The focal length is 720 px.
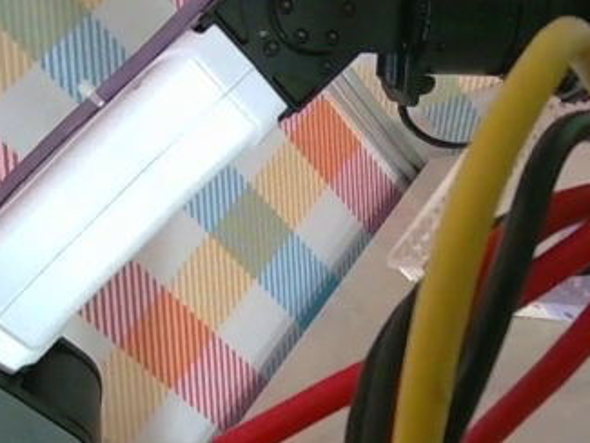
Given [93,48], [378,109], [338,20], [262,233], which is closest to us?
[338,20]

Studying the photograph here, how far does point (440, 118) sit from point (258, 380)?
421mm

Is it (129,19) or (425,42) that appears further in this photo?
(129,19)

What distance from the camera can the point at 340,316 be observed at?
33.96 inches

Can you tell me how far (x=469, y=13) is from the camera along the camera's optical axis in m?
0.332

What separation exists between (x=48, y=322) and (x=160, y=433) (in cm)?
54.8

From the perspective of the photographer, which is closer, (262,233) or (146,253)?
(146,253)

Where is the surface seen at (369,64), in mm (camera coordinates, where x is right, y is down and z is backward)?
(101, -207, -976)

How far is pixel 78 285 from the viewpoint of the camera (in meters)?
0.336

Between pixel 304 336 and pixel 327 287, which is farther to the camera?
pixel 327 287

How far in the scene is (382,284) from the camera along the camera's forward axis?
33.58 inches

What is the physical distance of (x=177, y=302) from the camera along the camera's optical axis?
34.12 inches

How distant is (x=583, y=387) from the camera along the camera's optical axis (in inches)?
20.72

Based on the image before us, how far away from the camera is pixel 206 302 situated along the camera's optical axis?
88.6cm

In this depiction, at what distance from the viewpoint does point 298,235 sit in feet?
3.175

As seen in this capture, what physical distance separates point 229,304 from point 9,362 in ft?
1.885

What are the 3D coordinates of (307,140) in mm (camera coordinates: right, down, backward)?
(19, -107, -986)

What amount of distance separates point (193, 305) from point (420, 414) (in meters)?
0.832

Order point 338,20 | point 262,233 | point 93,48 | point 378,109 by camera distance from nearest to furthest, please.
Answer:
1. point 338,20
2. point 93,48
3. point 262,233
4. point 378,109

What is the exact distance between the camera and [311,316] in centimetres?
97.0

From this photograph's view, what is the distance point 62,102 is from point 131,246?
1.729ft

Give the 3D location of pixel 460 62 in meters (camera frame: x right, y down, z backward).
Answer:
(0.079, -0.075, -0.344)

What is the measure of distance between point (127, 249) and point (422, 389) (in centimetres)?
29.2
